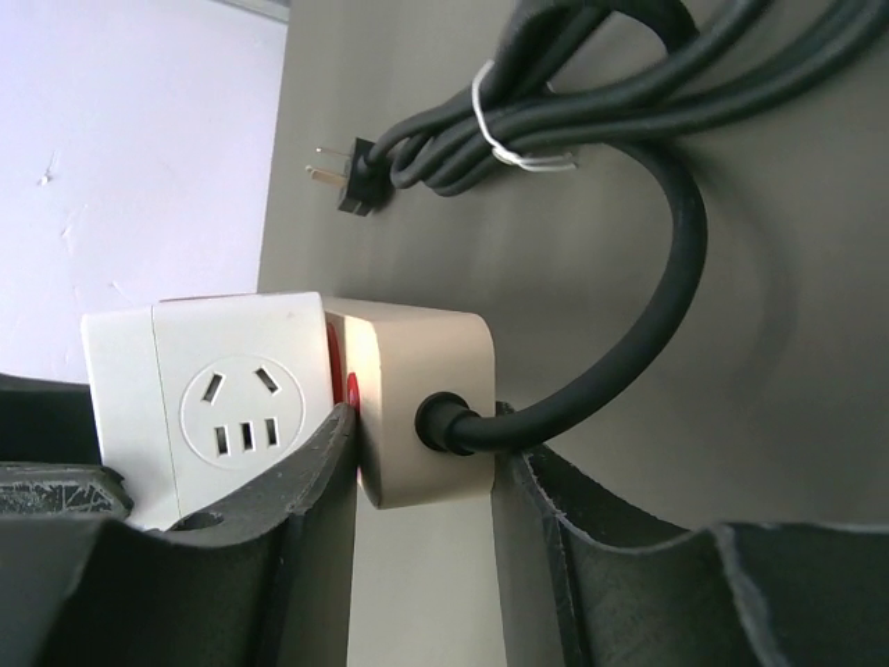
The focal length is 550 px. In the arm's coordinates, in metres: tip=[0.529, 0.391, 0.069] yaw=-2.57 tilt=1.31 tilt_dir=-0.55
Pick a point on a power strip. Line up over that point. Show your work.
Power strip: pixel (416, 396)
Spot straight below the gripper: (557, 416)
Error right in the picture ≈ 0.022 m (measured parallel to the ground, though from here the point appears left of the landing spot)
Error up in the picture ≈ 0.003 m
Picture right, in the arm's axes = (cos(yaw), sin(yaw)) = (cos(-2.57), sin(-2.57)) = (-0.841, -0.541)
Picture up, in the arm's axes = (-sin(yaw), cos(yaw)) = (0.541, -0.841)
Move = error right × picture right + error up × picture up = 0.022 × (-0.841, -0.541) + 0.003 × (0.541, -0.841) = (-0.017, -0.014) m
New position = tip + move = (0.529, 0.391) + (-0.017, -0.014) = (0.512, 0.377) m
Distance to move = √((-0.017)² + (-0.014)²) = 0.022 m
Already lined up (within 0.02 m)? 0.022 ≥ 0.02, so no
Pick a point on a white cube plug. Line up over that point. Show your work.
White cube plug: pixel (209, 396)
Spot straight below the gripper: (557, 416)
Error right in the picture ≈ -0.022 m
Error up in the picture ≈ 0.003 m
Picture right, in the arm's axes = (cos(yaw), sin(yaw)) = (cos(-2.57), sin(-2.57)) = (-0.841, -0.541)
Picture up, in the arm's axes = (-sin(yaw), cos(yaw)) = (0.541, -0.841)
Move = error right × picture right + error up × picture up = -0.022 × (-0.841, -0.541) + 0.003 × (0.541, -0.841) = (0.020, 0.009) m
New position = tip + move = (0.529, 0.391) + (0.020, 0.009) = (0.549, 0.400) m
Distance to move = √(0.020² + 0.009²) = 0.022 m
Already lined up (within 0.02 m)? 0.022 ≥ 0.02, so no
